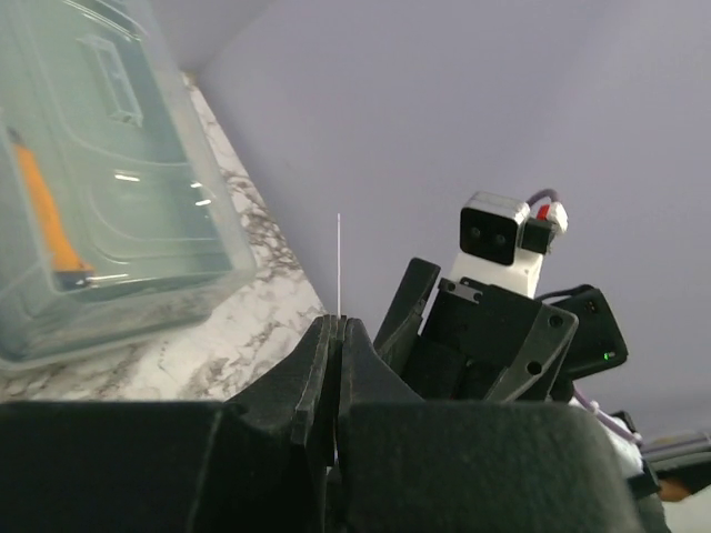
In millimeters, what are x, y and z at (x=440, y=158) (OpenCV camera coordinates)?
(143, -201, 769)

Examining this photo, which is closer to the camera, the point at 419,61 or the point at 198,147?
the point at 198,147

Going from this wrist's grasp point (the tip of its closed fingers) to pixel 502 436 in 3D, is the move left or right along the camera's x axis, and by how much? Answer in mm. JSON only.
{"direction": "right", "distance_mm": 17}

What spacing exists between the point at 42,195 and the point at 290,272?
55.0 centimetres

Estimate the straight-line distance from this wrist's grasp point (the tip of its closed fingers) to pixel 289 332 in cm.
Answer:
64.4

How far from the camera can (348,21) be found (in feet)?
2.494

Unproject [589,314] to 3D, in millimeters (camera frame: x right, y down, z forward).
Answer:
(172, 32, 325)

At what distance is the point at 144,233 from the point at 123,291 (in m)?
0.062

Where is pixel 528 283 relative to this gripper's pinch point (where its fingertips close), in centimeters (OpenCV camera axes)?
(12.5, -1.1, 15.5)

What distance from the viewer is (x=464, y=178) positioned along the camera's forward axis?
2.502 feet

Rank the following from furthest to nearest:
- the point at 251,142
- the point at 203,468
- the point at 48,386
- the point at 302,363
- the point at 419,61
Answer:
the point at 251,142 > the point at 419,61 > the point at 48,386 > the point at 302,363 > the point at 203,468

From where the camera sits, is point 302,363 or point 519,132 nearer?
point 302,363

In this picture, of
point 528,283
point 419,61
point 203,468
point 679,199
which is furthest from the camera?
point 419,61

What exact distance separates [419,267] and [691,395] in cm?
69.3

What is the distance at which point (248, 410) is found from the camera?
0.073 metres

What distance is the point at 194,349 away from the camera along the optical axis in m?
0.592

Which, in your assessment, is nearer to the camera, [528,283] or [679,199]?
[528,283]

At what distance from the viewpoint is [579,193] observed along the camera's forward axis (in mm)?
700

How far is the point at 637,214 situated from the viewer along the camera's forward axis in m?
0.675

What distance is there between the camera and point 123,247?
35.1 centimetres

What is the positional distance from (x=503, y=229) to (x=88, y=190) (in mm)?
324

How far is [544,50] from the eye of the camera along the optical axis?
658mm

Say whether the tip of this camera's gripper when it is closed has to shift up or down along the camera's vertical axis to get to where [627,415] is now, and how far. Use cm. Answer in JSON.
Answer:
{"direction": "down", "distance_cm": 16.4}

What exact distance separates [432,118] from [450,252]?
0.242 m

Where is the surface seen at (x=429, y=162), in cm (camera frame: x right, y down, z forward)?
(12.5, -19.6, 77.9)

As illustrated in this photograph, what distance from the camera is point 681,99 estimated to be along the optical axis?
61.0 centimetres

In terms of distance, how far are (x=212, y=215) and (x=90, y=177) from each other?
104mm
